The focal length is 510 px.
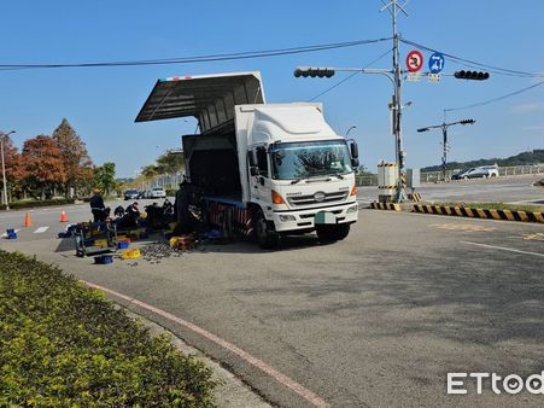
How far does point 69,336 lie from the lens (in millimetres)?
4681

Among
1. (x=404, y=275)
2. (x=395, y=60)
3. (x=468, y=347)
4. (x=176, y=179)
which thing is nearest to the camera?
(x=468, y=347)

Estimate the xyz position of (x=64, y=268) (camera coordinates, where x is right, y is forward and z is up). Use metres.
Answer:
(-4.62, 11.82, -1.44)

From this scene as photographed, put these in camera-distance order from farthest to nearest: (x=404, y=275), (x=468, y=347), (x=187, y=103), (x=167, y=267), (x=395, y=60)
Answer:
1. (x=395, y=60)
2. (x=187, y=103)
3. (x=167, y=267)
4. (x=404, y=275)
5. (x=468, y=347)

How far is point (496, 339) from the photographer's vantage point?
16.5 ft

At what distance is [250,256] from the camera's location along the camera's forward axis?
11.4m

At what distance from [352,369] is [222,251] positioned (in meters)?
8.12

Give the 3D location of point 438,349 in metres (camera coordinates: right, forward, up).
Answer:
(1.61, 4.89, -1.41)

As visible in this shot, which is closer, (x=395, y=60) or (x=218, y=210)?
(x=218, y=210)

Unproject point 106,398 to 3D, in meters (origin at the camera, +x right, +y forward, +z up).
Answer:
(-1.08, 3.44, -1.27)

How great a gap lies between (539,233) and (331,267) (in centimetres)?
593

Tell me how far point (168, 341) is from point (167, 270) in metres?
5.89

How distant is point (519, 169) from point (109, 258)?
65156mm

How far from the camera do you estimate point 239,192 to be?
16.4 meters

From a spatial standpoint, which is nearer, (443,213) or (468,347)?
(468,347)

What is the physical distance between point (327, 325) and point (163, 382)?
8.91 ft

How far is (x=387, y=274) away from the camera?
8.37 meters

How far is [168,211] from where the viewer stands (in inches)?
733

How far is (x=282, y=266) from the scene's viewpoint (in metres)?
9.86

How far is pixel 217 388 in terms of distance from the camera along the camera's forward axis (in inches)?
174

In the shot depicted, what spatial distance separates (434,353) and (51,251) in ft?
42.6

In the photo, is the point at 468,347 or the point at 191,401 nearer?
the point at 191,401

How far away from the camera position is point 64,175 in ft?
219
